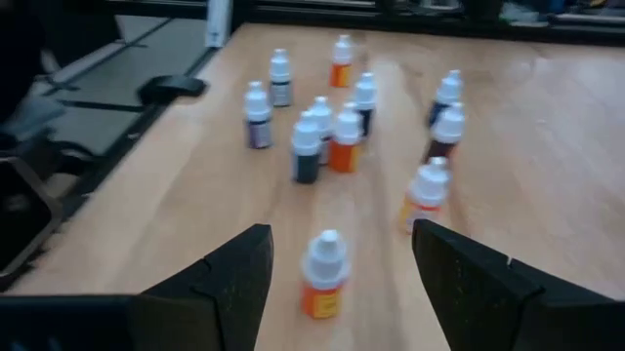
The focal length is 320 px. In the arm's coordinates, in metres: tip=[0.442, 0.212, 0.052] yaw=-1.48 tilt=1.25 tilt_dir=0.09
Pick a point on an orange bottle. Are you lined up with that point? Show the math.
Orange bottle: pixel (322, 273)
Where the gripper would land if lowered straight down: (341, 272)
Gap right in the picture ~ -0.007 m
Gap up in the picture ~ 0.000 m
Picture right, in the arm's axes = (cos(yaw), sin(yaw)) = (cos(-1.48), sin(-1.48)) = (0.091, -0.996)
Picture up, in the arm's axes = (-sin(yaw), cos(yaw)) = (0.996, 0.091)
Move = gap right * picture right + gap up * picture up = -0.007 * (0.091, -0.996) + 0.000 * (0.996, 0.091) = (-0.001, 0.007) m
New position = tip + move = (0.442, 0.212) + (-0.001, 0.007) = (0.441, 0.219) m
Length of the move = sqrt((-0.001)**2 + 0.007**2) = 0.007 m
Lined up (within 0.02 m)? 0.007 < 0.02, so yes
